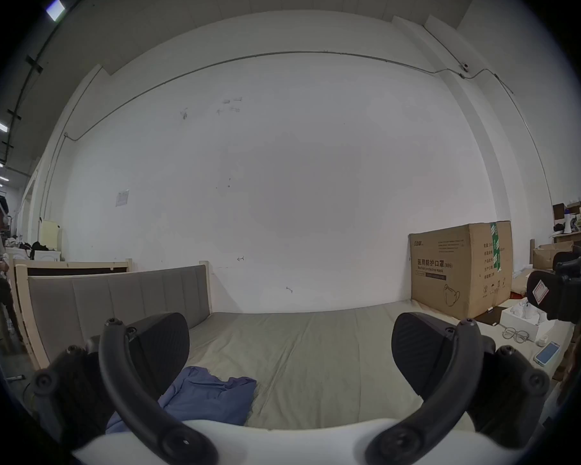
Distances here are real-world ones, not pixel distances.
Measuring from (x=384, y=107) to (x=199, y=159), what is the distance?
69.04 inches

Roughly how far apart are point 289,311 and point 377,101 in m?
1.99

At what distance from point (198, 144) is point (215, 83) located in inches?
33.82

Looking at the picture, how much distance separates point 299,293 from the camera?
1.21 m

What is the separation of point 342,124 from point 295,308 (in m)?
1.49

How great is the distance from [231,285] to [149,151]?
1.63 m

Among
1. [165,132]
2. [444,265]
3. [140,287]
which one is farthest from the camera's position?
[165,132]

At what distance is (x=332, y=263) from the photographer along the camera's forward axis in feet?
4.00

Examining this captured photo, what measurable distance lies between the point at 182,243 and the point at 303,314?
1061mm

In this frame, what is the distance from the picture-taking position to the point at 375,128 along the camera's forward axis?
4.233 ft

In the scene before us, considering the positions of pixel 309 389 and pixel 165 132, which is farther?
pixel 165 132

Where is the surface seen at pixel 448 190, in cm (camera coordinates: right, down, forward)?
(141.1, -37.0, 120.3)

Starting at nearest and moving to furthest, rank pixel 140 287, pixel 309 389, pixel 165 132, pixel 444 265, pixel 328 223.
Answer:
pixel 309 389
pixel 140 287
pixel 444 265
pixel 328 223
pixel 165 132

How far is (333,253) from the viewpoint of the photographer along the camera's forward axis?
1224 millimetres

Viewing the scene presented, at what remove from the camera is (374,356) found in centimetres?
53.8

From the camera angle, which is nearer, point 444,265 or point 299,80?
point 444,265

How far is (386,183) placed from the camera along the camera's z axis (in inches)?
49.09

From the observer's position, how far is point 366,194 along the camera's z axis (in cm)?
124.9

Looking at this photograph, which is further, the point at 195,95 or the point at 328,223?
the point at 195,95

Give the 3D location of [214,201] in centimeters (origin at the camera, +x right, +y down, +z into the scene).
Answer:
(-58.0, -23.8, 130.5)

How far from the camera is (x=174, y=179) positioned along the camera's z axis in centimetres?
135.0

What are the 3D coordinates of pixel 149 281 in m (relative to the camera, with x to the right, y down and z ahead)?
(-0.622, 0.218, 0.630)

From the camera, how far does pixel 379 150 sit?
127.1 cm
